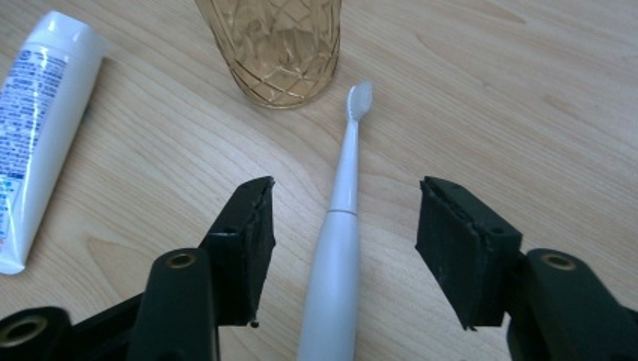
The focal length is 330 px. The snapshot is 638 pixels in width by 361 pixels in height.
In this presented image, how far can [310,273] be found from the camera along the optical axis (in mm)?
159

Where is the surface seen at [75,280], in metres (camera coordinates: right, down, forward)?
(-0.132, 0.055, 0.177)

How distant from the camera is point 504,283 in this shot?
0.234 feet

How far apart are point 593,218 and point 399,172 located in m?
0.103

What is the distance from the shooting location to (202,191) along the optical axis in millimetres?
192

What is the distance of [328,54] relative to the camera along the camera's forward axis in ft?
0.625

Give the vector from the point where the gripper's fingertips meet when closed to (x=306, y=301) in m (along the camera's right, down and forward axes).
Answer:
(-0.015, 0.051, 0.042)

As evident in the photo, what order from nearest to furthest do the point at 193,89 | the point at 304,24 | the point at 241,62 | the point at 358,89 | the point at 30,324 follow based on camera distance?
the point at 30,324 → the point at 304,24 → the point at 241,62 → the point at 358,89 → the point at 193,89

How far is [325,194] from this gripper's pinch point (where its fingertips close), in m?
0.075

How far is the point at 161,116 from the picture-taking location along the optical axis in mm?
215

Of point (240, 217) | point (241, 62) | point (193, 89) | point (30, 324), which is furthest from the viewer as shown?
point (193, 89)

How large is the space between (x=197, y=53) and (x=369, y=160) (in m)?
0.147

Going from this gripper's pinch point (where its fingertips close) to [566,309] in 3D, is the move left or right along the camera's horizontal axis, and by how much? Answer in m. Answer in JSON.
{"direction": "right", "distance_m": 0.033}

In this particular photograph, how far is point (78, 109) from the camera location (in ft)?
0.679

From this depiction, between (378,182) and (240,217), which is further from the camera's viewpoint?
(378,182)

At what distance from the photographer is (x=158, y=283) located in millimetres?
61

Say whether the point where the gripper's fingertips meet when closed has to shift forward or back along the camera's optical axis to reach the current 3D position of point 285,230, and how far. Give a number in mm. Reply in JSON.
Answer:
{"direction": "forward", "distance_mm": 68}

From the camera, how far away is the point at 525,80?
20.7 centimetres

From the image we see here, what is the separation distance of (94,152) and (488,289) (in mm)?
230

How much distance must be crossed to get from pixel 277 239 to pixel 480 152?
0.127 m

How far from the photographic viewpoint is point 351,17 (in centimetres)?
23.7

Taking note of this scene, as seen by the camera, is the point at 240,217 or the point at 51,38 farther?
the point at 51,38

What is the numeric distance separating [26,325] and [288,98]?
0.169 meters

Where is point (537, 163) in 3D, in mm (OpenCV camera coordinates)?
(125, -10, 186)

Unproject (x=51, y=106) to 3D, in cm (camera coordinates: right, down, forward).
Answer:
(-15.7, -4.4, 19.1)

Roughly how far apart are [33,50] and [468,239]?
0.250m

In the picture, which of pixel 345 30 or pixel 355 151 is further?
pixel 345 30
